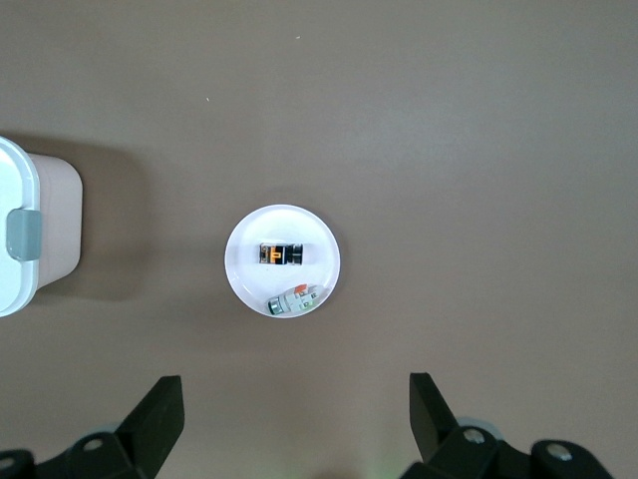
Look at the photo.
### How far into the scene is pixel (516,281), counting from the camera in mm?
626

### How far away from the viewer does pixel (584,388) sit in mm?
648

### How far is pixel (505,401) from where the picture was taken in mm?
656

